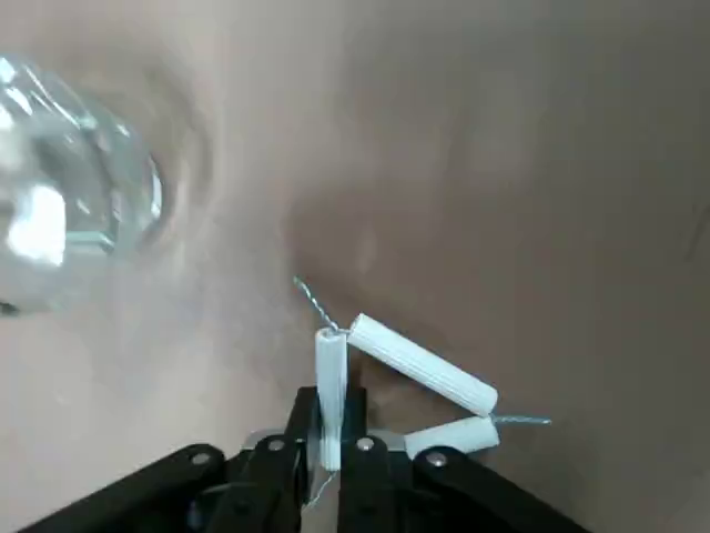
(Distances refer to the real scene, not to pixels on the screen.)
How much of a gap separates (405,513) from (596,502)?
13.7cm

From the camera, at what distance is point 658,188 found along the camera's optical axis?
5.58 inches

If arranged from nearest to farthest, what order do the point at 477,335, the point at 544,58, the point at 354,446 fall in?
the point at 354,446 → the point at 544,58 → the point at 477,335

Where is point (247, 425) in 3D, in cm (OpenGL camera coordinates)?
(-4.7, -6.6, -18.6)

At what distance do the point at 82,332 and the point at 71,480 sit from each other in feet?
0.265

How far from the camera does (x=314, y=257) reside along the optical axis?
16.1cm

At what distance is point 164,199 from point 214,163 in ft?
0.081

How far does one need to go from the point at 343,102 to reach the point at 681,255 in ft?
0.418

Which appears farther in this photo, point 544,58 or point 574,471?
point 574,471

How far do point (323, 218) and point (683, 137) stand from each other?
12.1 cm

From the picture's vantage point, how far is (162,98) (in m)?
0.151

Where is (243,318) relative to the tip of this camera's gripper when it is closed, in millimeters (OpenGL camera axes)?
(-37, 33, -16)

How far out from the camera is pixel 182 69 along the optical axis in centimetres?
14.8

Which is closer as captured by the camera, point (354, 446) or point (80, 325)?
point (354, 446)

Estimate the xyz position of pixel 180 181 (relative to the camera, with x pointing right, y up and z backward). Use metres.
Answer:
(-0.066, 0.034, -0.159)

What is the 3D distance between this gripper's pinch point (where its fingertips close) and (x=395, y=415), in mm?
27

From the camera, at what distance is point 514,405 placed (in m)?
0.169

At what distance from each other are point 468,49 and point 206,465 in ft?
0.465

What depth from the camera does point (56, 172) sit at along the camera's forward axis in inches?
4.82

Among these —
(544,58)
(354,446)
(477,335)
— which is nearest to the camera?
(354,446)

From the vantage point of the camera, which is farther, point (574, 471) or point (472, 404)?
point (574, 471)

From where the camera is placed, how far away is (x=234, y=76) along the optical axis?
0.147 metres

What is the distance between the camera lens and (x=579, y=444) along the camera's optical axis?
0.171 m

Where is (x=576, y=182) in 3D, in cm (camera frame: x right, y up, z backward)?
(7.4, 3.0, -14.4)

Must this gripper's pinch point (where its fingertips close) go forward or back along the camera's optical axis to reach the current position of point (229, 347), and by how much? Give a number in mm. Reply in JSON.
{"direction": "forward", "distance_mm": 20}

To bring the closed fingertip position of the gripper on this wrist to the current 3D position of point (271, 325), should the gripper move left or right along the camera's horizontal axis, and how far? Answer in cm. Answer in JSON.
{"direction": "left", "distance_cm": 2.6}

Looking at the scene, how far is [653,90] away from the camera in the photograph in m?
0.134
